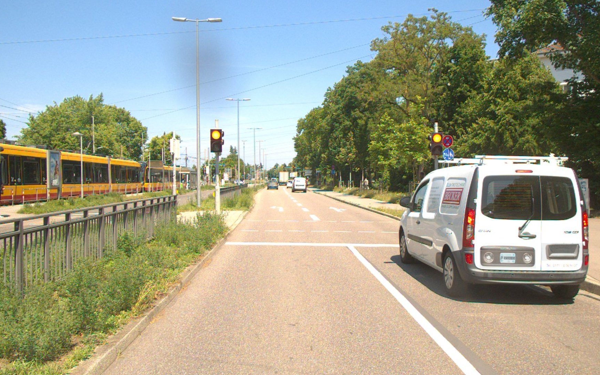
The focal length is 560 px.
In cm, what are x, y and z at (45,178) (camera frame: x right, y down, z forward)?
(-1568, -54, 3445)

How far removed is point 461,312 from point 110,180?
1793 inches

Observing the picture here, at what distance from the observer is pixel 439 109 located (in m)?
49.5

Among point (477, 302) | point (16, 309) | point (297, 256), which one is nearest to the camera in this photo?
point (16, 309)

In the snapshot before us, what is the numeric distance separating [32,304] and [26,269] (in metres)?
2.27

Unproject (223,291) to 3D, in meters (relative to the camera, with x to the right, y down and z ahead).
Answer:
(-1.06, 1.37, 7.74)

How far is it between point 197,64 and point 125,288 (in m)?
21.5

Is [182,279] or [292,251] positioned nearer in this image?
[182,279]

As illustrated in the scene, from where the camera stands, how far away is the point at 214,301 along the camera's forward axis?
23.0 ft

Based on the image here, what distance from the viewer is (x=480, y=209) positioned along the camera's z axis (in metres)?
7.05

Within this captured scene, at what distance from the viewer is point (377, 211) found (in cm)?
2644

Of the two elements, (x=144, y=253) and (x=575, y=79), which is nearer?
(x=144, y=253)

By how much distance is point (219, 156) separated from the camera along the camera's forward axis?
18.8 metres

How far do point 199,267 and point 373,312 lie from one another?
148 inches

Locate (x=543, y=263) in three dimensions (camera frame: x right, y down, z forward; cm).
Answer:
(297, 89, 678)

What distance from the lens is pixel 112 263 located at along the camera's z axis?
27.3 ft

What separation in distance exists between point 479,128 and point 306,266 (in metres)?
34.0

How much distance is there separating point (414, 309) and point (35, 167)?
3171cm

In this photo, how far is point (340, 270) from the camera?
31.7 ft

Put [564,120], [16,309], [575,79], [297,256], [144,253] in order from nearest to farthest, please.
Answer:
1. [16,309]
2. [144,253]
3. [297,256]
4. [564,120]
5. [575,79]

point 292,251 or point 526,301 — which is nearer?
point 526,301

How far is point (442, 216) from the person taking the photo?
8064 mm

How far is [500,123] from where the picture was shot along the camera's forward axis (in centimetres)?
3836
